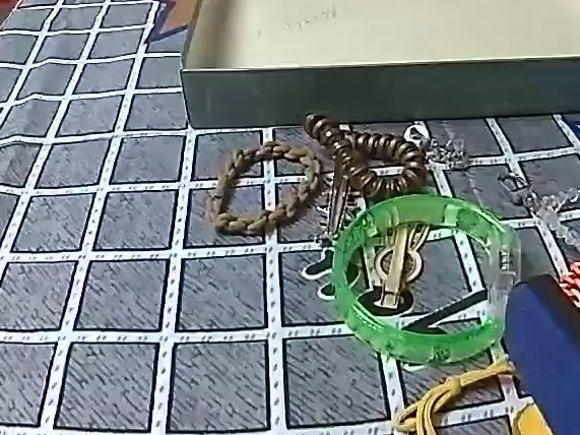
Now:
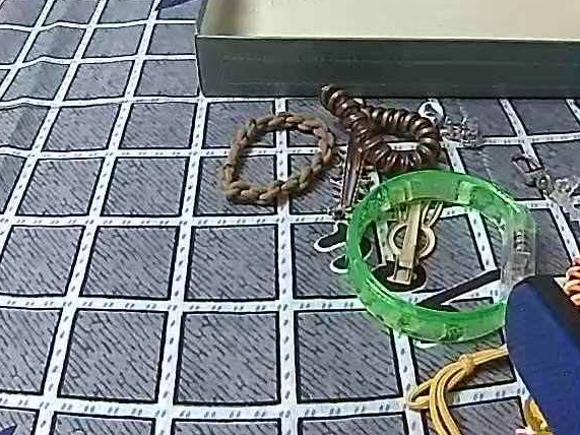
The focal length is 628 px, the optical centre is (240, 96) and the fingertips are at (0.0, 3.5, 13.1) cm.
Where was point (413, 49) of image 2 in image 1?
[398, 73]
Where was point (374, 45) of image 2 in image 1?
[359, 71]
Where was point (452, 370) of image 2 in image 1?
[439, 391]
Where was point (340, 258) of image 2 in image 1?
[327, 285]
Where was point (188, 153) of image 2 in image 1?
[177, 186]
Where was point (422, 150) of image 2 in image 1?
[407, 175]
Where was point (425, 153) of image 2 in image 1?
[410, 177]
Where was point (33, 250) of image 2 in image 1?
[28, 286]
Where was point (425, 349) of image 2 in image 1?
[412, 371]
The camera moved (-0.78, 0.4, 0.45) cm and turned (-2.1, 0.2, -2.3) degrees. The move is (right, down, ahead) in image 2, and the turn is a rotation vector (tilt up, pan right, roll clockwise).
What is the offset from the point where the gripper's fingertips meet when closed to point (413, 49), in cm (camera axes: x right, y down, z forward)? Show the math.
Match in image 1: (398, 73)
Lens distortion: too large to triangulate
Estimated depth: about 29.9 cm
Right of the camera: about 8.5 cm
Down from the camera: about -2.3 cm
Offset = (right, down, depth) - fingertips = (8.5, -2.3, 29.9) - (0.0, 3.5, 13.1) = (8.5, -5.8, 16.8) cm
Between the fingers? no
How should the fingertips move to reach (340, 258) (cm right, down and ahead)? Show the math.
Match in image 1: (327, 285)
Lens distortion: small
Without the rotation = (327, 285) rotated by (2.1, -0.2, 2.3) degrees = (317, 263)
Shift in x = 317 - 340 = -23 px
Pixels from centre = 317 - 240 = 77 px
Depth = (focal length * move right - pixels from centre * move ahead) / shift = (628 * (-0.78) - 77 * 0.45) / (-23) = (-489.84 - 34.65) / (-23) = -524.49 / (-23) = 22.8 cm
Right of the camera: about 3.8 cm
Down from the camera: about 6.1 cm
Offset = (right, down, depth) - fingertips = (3.8, 6.1, 22.8) - (0.0, 3.5, 13.1) = (3.8, 2.6, 9.7) cm
Between the fingers? no
